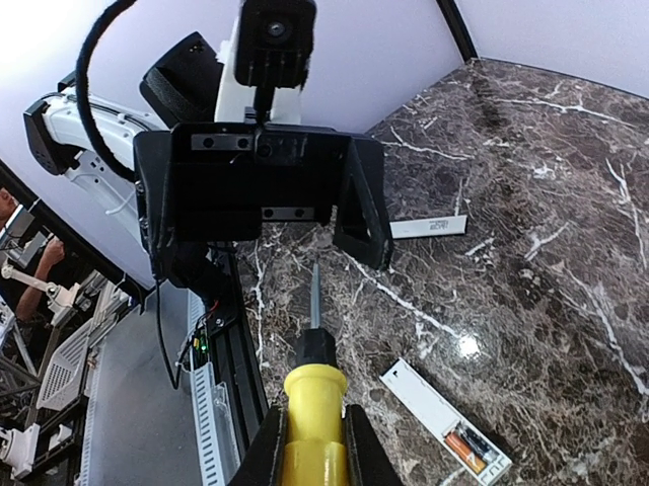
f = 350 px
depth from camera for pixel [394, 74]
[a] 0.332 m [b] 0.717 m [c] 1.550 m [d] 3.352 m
[b]
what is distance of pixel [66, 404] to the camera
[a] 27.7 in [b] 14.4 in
[a]
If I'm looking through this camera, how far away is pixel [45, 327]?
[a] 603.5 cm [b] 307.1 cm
[b]
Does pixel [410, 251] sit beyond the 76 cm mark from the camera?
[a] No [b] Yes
[a]
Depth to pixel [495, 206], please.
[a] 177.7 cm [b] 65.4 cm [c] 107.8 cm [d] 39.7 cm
[d]
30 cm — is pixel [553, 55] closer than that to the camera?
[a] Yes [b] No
[b]
